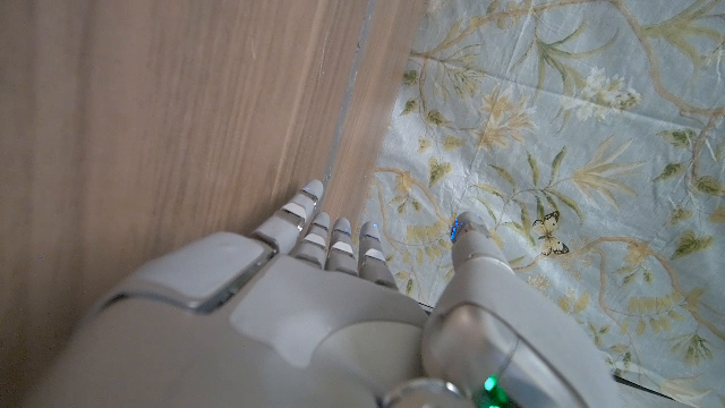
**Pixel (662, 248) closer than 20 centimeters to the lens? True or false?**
False.

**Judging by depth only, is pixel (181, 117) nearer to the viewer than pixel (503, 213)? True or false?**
True.

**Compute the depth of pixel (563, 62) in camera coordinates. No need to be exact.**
41 centimeters.

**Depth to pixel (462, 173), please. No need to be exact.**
49 centimeters.

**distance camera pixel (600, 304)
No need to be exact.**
48 centimeters.

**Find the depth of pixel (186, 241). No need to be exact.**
12 centimeters.

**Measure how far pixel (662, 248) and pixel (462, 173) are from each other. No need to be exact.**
36 centimeters.

